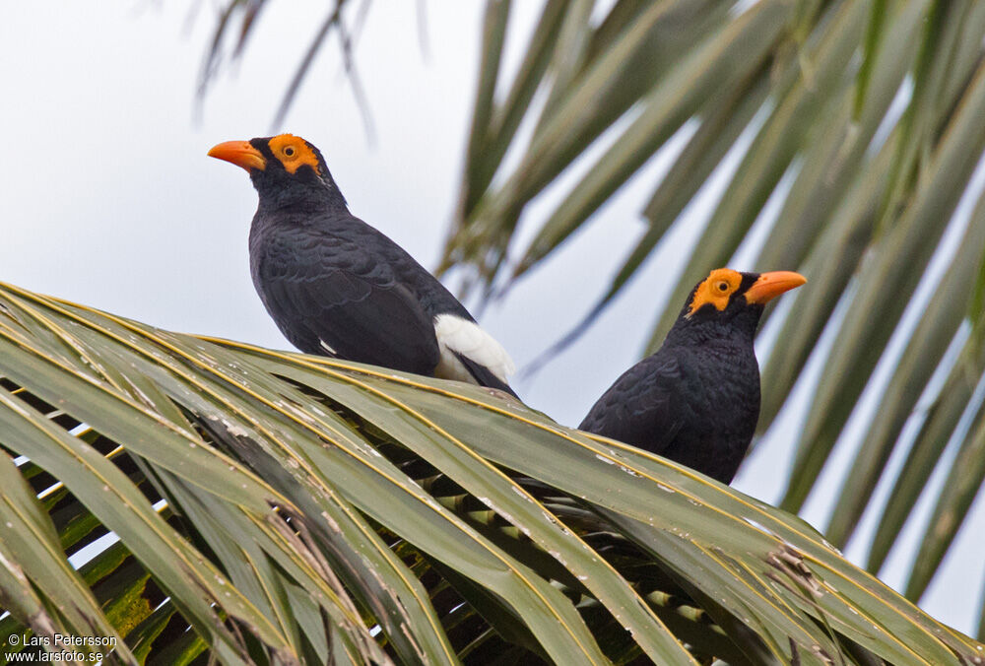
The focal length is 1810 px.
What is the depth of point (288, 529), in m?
0.618
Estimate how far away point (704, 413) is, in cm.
103.5
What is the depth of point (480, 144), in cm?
109.5
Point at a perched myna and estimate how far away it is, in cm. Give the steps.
Pixel: (351, 276)
Edges: (212, 149), (510, 391)
Apparent span = √((510 - 212)² + (391 - 149)²) = 384 px
Real span ≈ 22.4 cm
Depth = focal length × real span / apparent span = 1810 × 22.4 / 384 = 105.6 cm
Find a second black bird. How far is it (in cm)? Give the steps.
Pixel: (697, 378)
Edges: (650, 451), (772, 272)
Apparent span = √((772 - 650)² + (451 - 272)²) = 217 px
Real span ≈ 12.6 cm
Depth = focal length × real span / apparent span = 1810 × 12.6 / 217 = 105.1 cm
